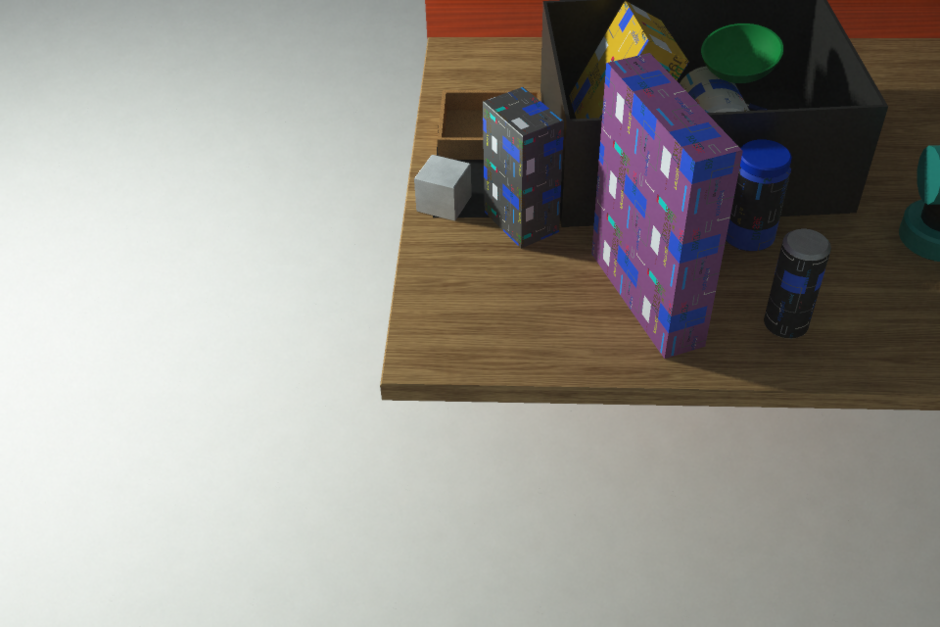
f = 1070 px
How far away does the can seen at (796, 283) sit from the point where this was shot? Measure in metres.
1.2 m.

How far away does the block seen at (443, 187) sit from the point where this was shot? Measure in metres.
1.4 m.

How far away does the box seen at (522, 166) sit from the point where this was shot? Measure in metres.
1.3 m.

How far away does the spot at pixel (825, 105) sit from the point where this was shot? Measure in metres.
1.5 m.

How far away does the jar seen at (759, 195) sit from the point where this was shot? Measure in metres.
1.3 m.

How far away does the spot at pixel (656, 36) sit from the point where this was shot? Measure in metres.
1.4 m.

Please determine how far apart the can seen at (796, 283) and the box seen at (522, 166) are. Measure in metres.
0.4 m.

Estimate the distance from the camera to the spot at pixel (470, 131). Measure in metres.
1.6 m.

